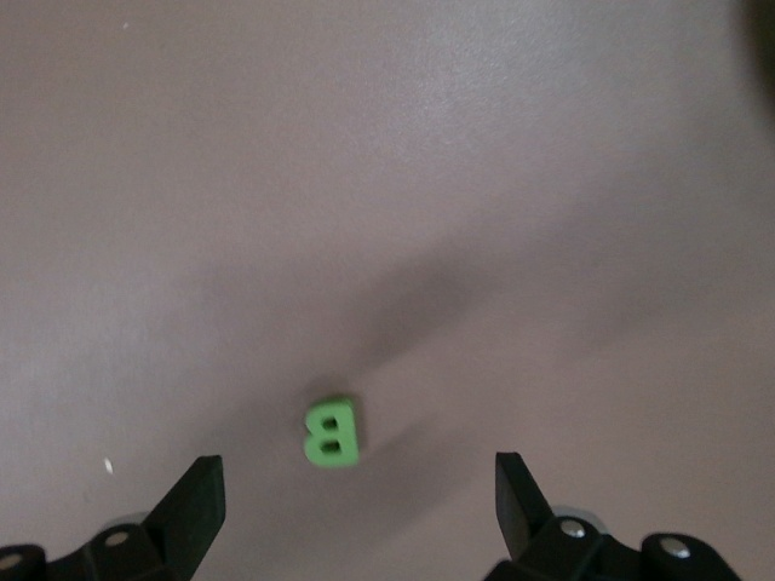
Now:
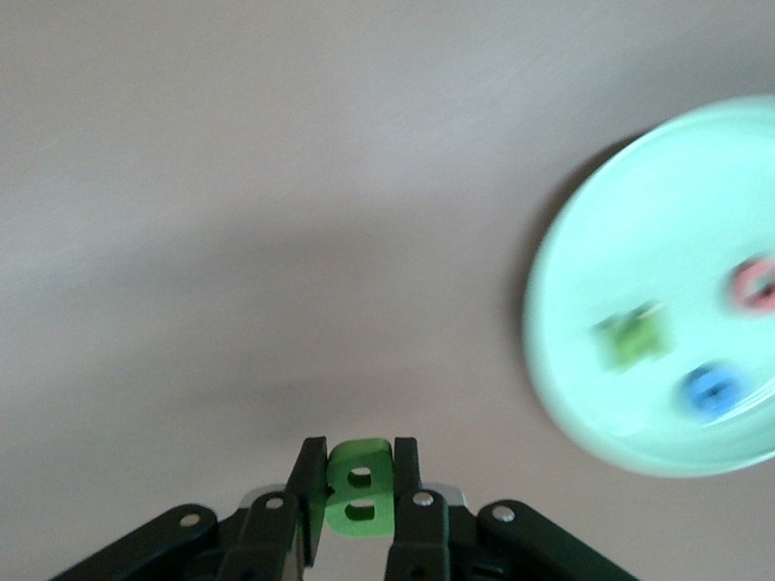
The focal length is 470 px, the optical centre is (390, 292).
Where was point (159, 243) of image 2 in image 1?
[279, 124]
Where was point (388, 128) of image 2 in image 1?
out of view
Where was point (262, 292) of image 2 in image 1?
[418, 147]
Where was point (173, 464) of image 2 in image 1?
[361, 410]
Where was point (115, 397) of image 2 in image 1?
[272, 343]
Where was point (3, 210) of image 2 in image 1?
[89, 141]
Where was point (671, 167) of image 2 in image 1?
out of view
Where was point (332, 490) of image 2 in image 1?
moved
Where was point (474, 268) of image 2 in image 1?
[673, 30]
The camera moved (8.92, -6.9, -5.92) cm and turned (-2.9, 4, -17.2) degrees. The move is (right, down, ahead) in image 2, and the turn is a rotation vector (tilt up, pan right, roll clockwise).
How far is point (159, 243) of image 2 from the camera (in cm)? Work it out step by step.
Match in image 1: (279, 124)
Lens distortion: small
With the camera's turn undone = (279, 124) rotated by (2.9, -4, 17.2) degrees = (302, 63)
Disparity in y = 63 - 243 = -180 px
Pixels from centre = 63 - 292 = -229 px
Depth = (focal length * move down - pixels from centre * move ahead) / disparity = (470 * (-6.9) - (-229) * (-5.92)) / (-180) = (-3243 - 1355.68) / (-180) = -4598.68 / (-180) = 25.5 cm
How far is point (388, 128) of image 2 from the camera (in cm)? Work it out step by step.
Match in image 1: out of view, so can't triangulate
Estimated depth ≈ 24.2 cm
